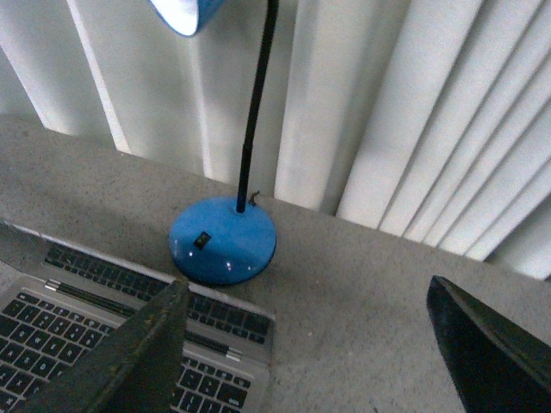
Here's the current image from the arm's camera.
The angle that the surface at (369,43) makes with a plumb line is 2 deg.
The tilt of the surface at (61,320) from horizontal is 2 deg.
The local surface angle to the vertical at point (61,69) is 11 deg.
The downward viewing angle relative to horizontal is 47 deg.
